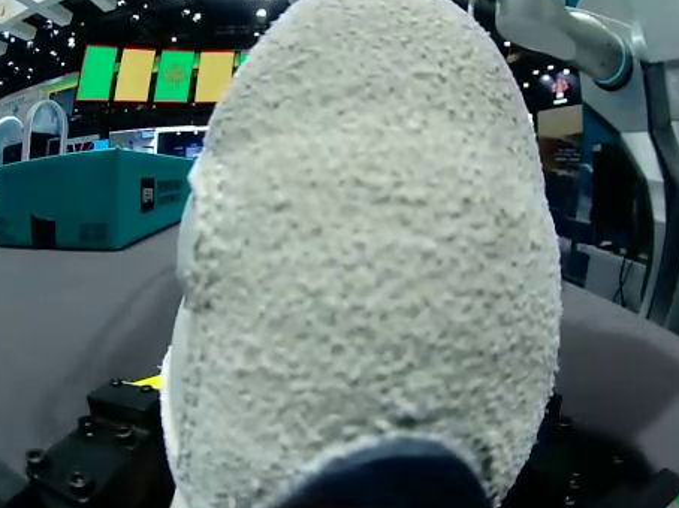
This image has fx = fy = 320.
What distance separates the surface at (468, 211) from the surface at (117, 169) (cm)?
Roughly 43.8 centimetres in a straight line.

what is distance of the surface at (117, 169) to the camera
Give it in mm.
336 millimetres from the camera.

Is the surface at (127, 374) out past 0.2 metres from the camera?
Nope

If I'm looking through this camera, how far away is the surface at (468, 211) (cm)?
It's about 5.5 centimetres away.

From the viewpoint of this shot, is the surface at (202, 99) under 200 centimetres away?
Nope

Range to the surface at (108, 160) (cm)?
It's roughly 32.7 centimetres from the lens.

